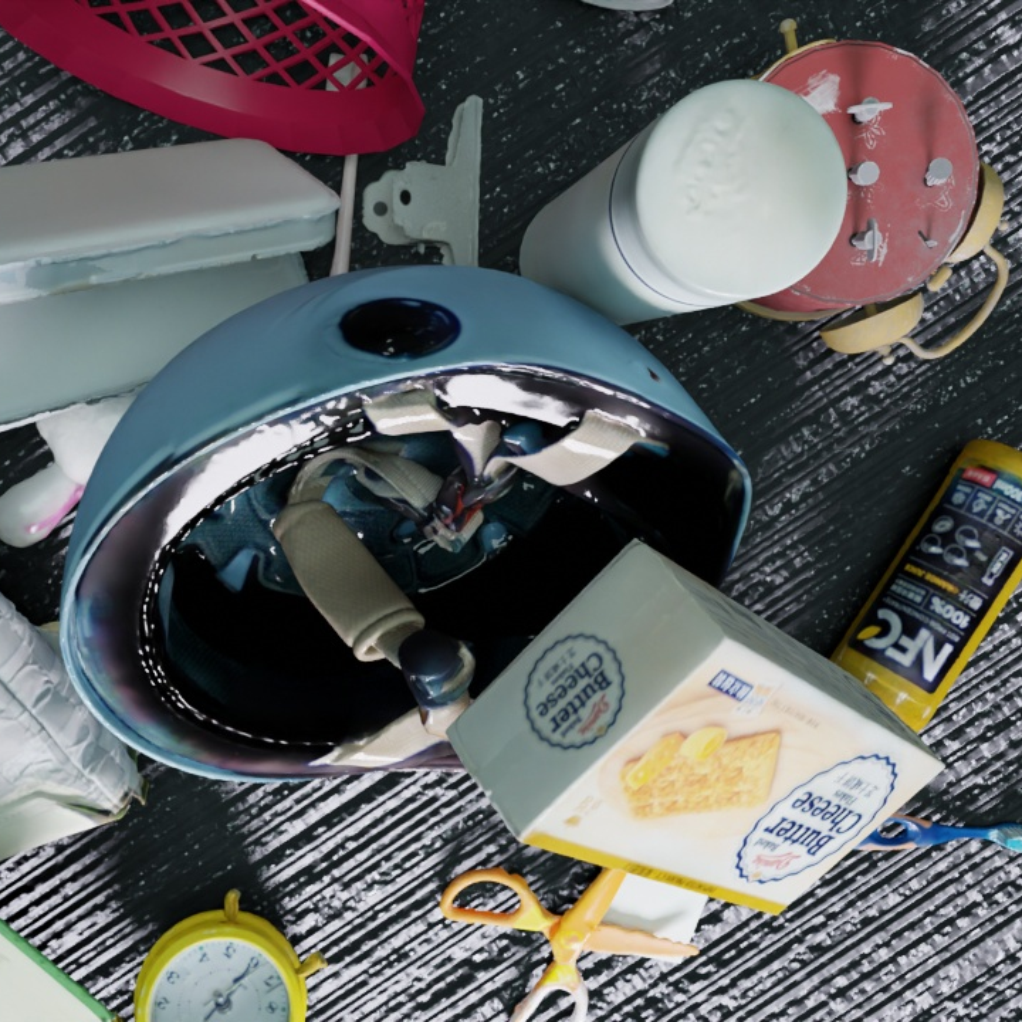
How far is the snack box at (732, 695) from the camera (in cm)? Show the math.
Edges: (553, 619), (817, 880)
Physical size ≈ 14.8 cm
Size in the image = √((817 - 553)² + (880 - 619)²) = 371 px
Focal length ≈ 1300 px
Distance from the camera = focal length × physical size / size in the image = 1300 × 14.8 / 371 = 51.9 cm
